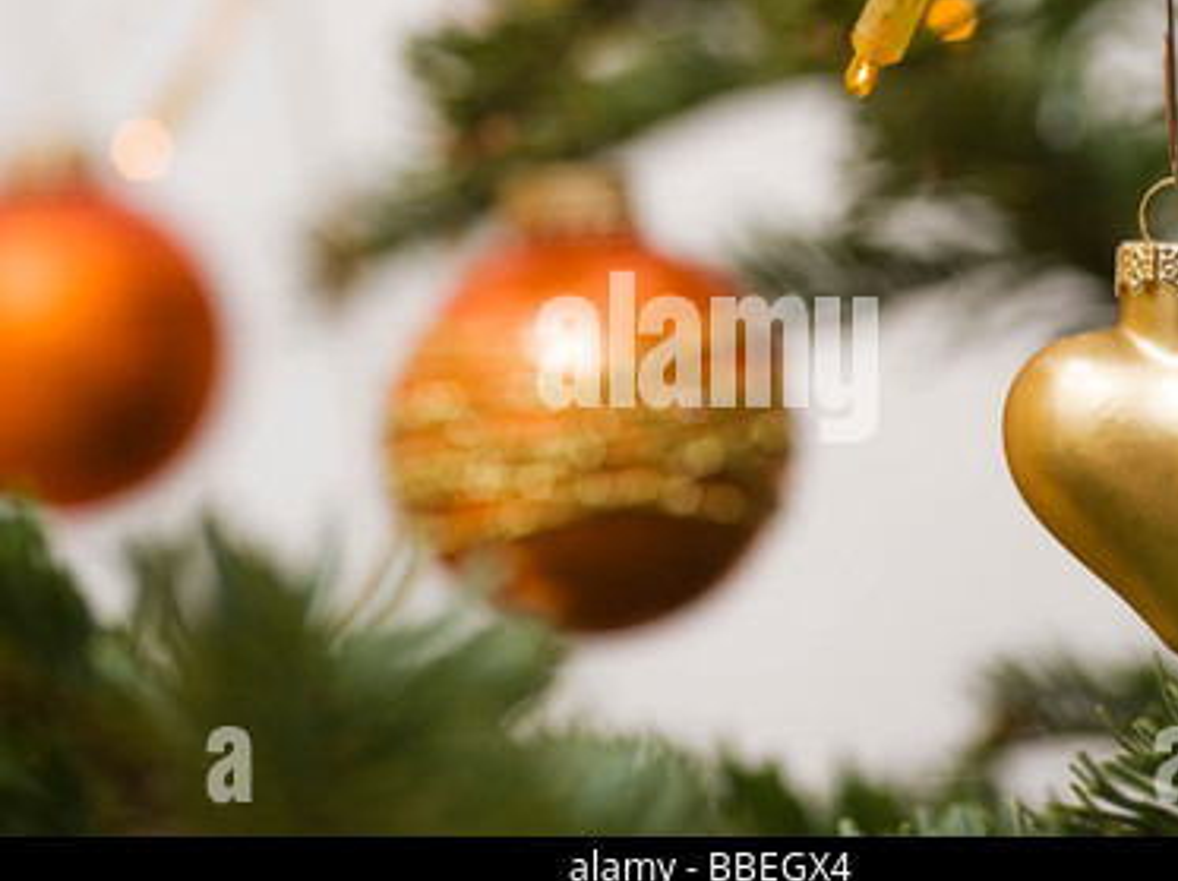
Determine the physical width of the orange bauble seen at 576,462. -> Best guess: 6.2 cm.
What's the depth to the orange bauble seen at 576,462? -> Maybe 41.4 cm.
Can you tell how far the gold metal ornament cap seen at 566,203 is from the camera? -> Approximately 44.2 cm.
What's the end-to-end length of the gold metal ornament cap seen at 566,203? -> It comes to about 2.1 cm.
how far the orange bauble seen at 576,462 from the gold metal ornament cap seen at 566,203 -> Somewhere around 5.1 cm.
